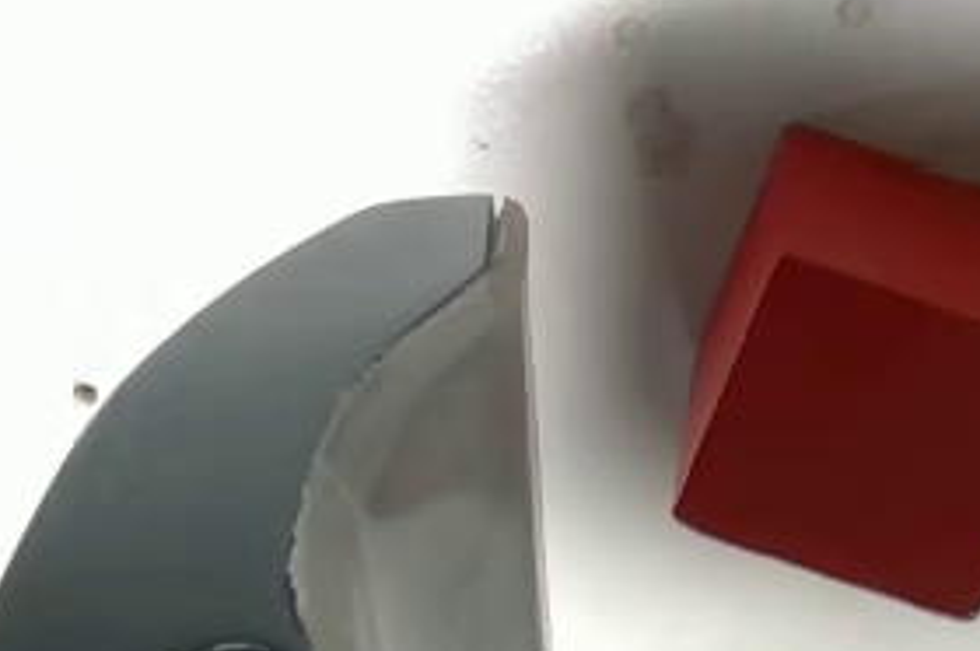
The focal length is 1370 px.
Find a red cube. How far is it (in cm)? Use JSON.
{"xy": [908, 369], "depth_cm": 15.0}
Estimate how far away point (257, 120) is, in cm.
19.5
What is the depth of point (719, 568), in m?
0.220
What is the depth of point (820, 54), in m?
0.175
